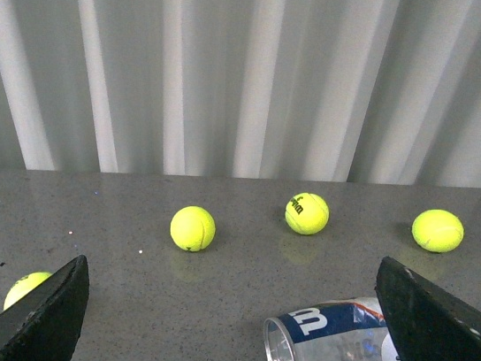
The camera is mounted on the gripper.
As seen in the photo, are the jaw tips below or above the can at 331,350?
above

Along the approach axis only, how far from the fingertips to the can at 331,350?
0.119 metres

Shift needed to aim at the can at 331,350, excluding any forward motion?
0.107 metres to the right and 0.197 metres down

